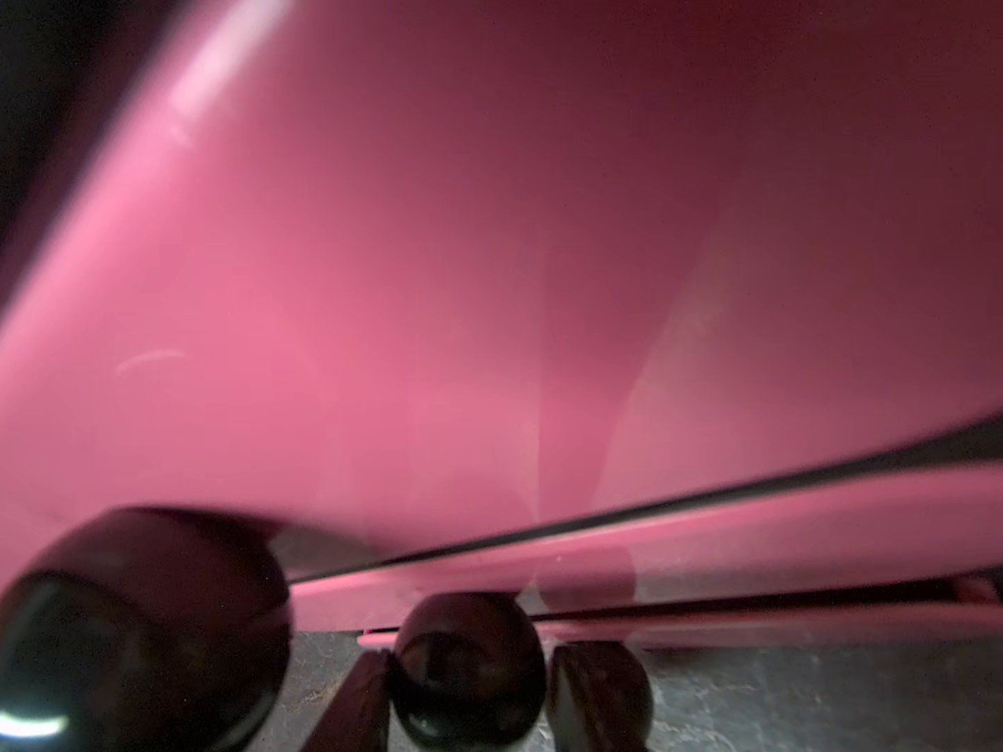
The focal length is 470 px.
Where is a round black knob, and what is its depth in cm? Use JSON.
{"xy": [470, 671], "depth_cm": 8.4}
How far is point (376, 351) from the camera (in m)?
0.04
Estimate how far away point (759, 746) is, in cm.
13.2
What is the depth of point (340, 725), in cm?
7.2
